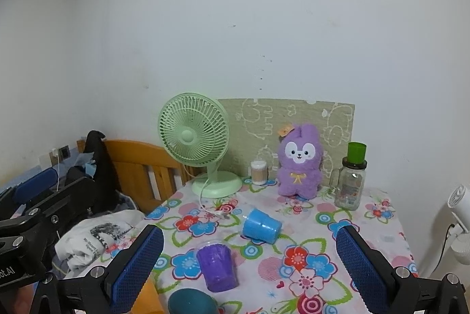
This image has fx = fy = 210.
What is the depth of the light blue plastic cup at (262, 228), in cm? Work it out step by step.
Physical size ~ 8.2 cm
Opposite edges: (244, 220), (278, 235)
Apparent size = sqrt((278 - 244)**2 + (235 - 220)**2) = 37 px
Depth = focal length * physical size / apparent size = 210 * 8.2 / 37 = 46.5 cm
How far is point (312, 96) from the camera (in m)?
0.60
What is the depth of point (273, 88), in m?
0.63
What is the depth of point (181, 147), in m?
0.56
